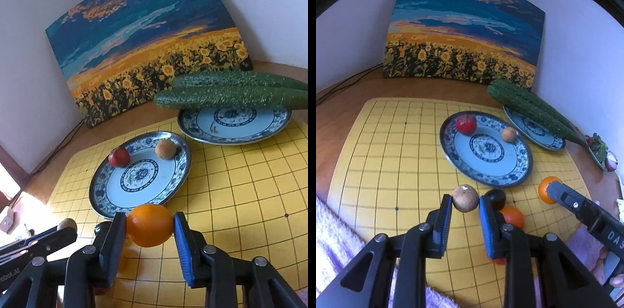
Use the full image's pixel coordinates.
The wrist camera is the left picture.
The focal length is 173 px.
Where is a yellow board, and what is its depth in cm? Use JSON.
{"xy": [262, 197], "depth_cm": 13.7}
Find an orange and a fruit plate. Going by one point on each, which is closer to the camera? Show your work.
Orange: at (149, 229), depth: about 10.6 cm
Fruit plate: at (105, 197), depth: about 22.7 cm
Compare the depths: 10.6 < 22.7
Answer: orange
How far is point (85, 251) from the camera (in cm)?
7.2
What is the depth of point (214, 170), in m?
0.18
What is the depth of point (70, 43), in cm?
35.4
